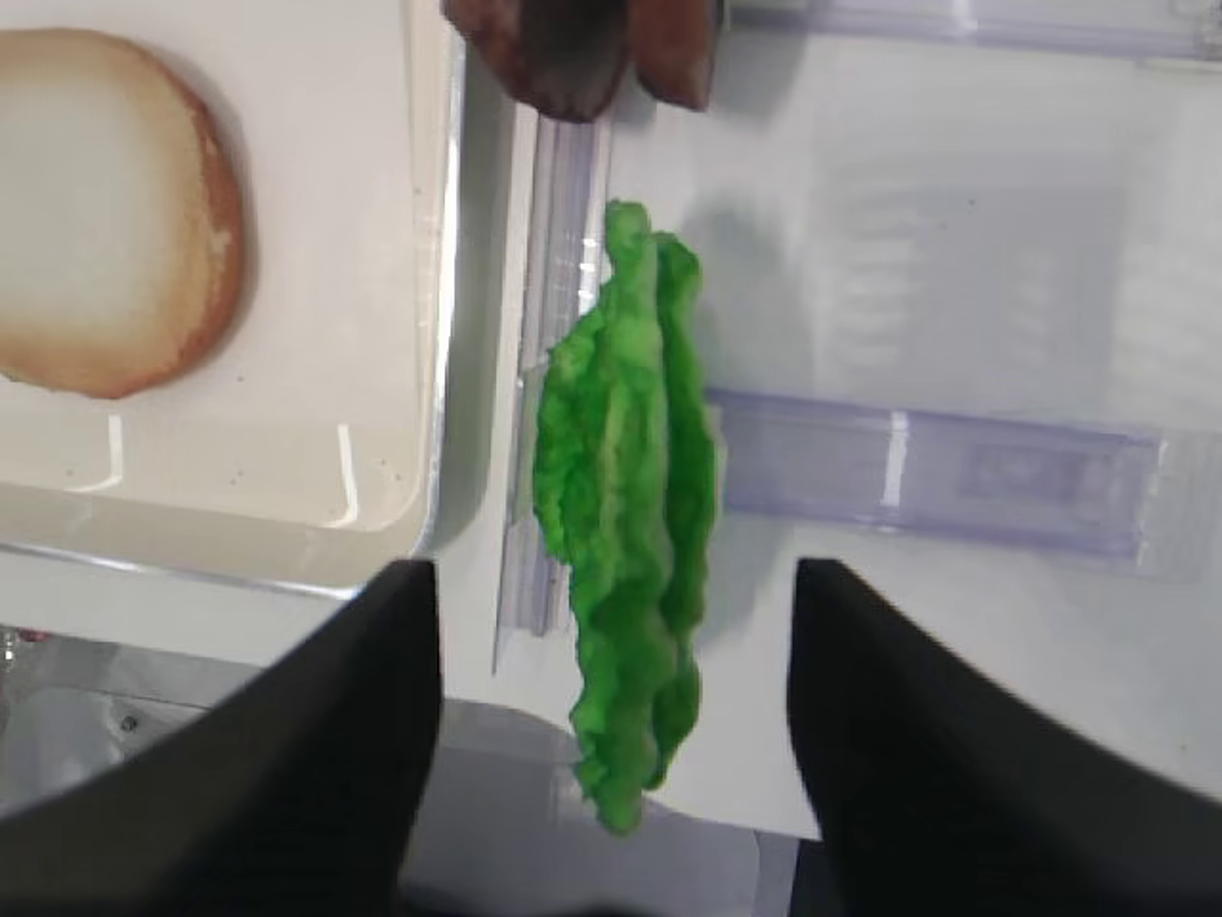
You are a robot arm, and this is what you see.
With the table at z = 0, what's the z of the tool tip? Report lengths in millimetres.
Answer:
138
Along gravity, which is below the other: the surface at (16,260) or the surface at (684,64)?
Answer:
surface at (16,260)
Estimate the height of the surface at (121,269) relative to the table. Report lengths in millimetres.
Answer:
16
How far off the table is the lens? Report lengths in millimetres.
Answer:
252
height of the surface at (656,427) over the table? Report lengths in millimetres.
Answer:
117
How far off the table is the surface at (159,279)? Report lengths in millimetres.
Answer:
16
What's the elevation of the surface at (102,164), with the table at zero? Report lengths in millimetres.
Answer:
15
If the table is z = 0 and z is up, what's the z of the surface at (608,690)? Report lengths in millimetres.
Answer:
115
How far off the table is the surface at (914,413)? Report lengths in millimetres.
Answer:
0
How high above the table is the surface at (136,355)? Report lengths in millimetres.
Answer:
16
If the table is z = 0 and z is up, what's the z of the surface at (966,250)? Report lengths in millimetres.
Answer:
0
